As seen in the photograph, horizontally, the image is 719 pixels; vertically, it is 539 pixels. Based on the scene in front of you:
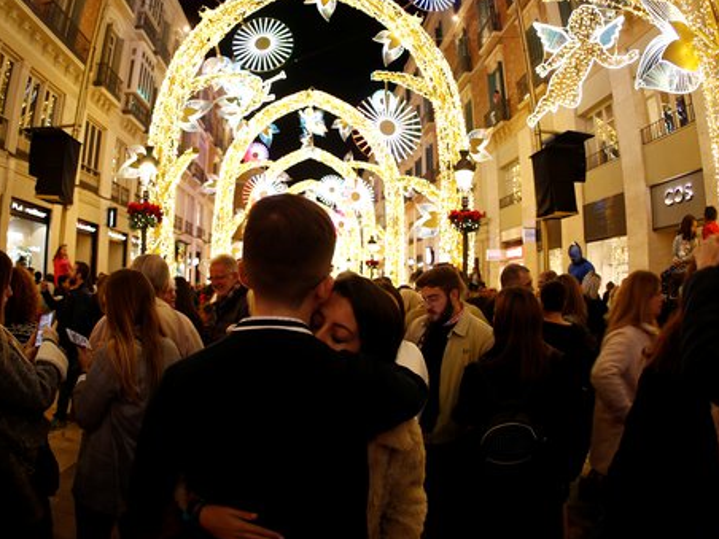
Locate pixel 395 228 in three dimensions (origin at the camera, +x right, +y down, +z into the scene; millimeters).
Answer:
(1094, -1352, 16118)

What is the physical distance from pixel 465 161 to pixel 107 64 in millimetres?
19164

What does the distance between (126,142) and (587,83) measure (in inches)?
815

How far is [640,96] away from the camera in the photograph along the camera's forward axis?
1613cm

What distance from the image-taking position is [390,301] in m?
1.68

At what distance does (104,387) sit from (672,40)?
913 centimetres

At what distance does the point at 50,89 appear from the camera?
57.2ft

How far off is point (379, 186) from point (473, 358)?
53390 mm

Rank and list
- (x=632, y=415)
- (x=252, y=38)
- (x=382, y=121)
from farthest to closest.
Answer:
(x=382, y=121) → (x=252, y=38) → (x=632, y=415)

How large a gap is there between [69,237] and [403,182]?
13.2m

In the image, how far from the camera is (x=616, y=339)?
3587 millimetres

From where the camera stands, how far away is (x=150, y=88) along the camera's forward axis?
26.5 meters

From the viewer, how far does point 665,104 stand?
15348mm

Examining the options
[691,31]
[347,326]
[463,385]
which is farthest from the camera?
[691,31]

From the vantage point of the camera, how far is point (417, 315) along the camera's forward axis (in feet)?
14.6

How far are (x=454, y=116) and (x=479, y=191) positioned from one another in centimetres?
1777

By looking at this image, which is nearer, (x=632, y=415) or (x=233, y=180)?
(x=632, y=415)

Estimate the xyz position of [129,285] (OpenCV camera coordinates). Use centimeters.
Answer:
(-139, 10, 283)

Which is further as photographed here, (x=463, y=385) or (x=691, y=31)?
(x=691, y=31)

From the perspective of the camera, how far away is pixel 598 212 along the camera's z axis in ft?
58.7

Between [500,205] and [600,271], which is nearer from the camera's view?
[600,271]

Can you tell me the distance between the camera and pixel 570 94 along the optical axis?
12.1m

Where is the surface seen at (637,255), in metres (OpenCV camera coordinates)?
(8.16, -0.45, 15.64)
